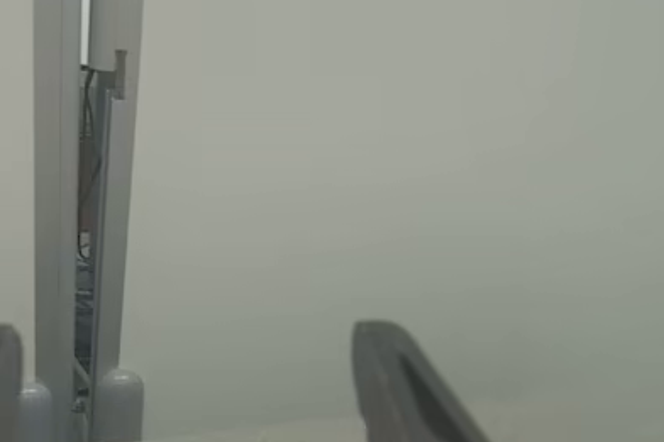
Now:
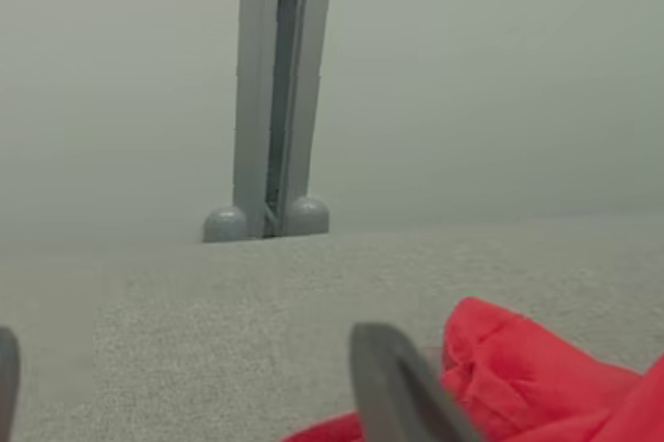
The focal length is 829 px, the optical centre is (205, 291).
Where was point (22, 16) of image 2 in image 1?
out of view
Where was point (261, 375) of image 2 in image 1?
out of view
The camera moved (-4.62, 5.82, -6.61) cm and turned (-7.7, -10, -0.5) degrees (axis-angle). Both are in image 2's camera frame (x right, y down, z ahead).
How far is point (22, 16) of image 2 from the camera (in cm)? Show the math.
In image 1: out of view, so can't triangulate
Depth by eye ≈ 61.7 cm
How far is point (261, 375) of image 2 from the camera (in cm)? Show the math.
In image 1: out of view, so can't triangulate
Depth by eye ≈ 34.1 cm
